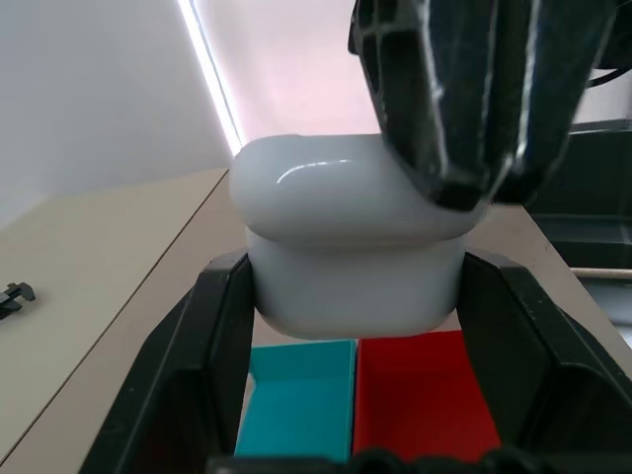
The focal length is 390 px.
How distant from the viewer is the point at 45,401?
0.28 metres

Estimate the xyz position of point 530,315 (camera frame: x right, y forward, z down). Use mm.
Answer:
(37, 66, 13)

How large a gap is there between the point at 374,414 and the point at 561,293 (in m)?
0.16

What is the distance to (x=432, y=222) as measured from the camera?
0.07m

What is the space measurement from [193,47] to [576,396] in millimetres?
1006

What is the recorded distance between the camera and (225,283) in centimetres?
7.6

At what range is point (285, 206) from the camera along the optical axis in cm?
7.1

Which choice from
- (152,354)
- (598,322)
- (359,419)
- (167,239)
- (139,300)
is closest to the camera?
(152,354)

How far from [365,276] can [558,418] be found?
0.137 feet

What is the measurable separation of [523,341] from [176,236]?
46.6cm

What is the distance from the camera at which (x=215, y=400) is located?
0.06m

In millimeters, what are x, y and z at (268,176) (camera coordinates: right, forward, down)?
(-8, 71, -12)

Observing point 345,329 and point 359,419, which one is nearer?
point 345,329

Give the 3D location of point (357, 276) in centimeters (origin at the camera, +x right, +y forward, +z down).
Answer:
(0.9, 8.4, 0.8)

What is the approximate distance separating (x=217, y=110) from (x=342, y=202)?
98.7cm

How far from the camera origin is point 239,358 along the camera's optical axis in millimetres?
78

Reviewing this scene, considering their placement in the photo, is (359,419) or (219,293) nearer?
(219,293)

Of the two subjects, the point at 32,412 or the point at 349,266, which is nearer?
the point at 349,266

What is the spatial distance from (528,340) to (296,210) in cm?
4.6

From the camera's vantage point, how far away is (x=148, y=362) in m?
0.06

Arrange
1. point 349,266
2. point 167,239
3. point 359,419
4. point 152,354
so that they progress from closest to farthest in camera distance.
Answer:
1. point 152,354
2. point 349,266
3. point 359,419
4. point 167,239

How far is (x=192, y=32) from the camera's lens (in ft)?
2.89

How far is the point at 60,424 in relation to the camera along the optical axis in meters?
0.26
